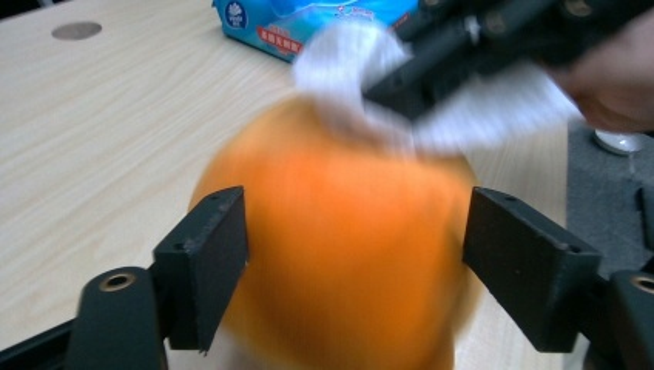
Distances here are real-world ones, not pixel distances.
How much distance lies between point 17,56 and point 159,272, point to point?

Roughly 41.0 cm

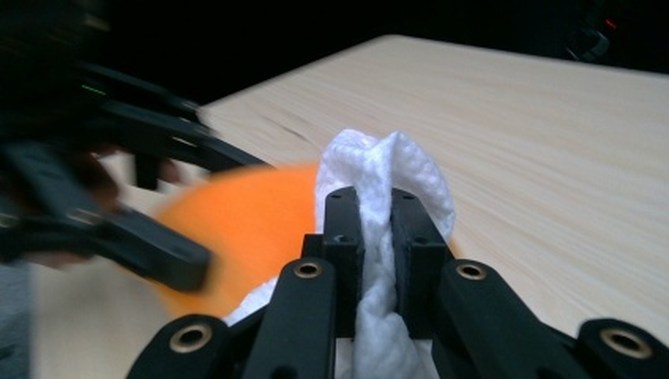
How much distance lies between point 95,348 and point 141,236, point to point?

Roughly 16.3 cm

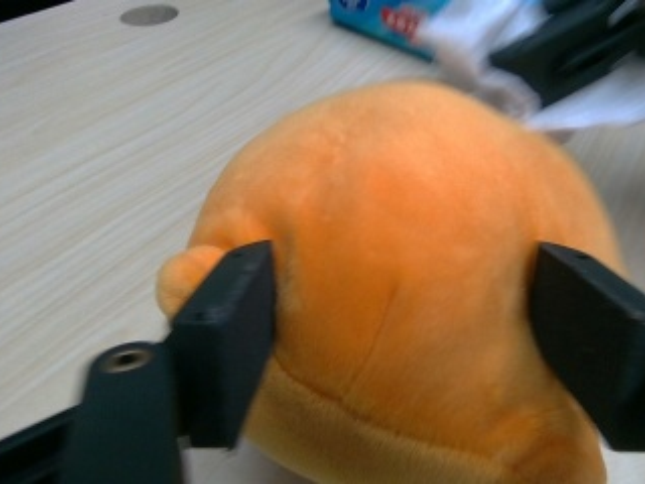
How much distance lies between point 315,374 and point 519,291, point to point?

Roughly 4.7 cm

